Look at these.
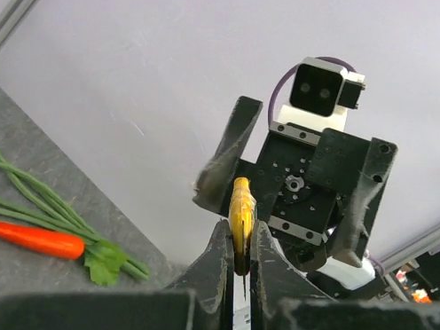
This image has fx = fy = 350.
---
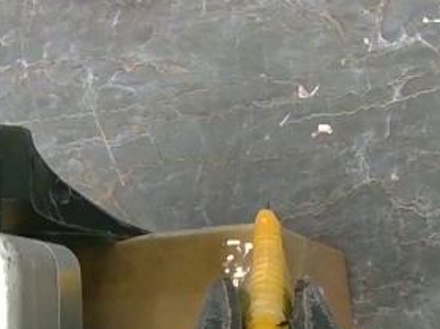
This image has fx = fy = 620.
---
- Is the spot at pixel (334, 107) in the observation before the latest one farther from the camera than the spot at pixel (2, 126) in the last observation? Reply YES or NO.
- YES
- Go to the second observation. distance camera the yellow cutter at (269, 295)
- 5.3 inches
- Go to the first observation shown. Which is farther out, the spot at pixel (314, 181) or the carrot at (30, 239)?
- The carrot at (30, 239)
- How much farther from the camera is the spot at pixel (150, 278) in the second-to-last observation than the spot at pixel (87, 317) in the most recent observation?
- 22.6 inches
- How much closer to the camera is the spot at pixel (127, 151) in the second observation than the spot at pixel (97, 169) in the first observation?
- 21.5 inches
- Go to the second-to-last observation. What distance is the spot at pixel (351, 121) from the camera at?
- 29.6 inches
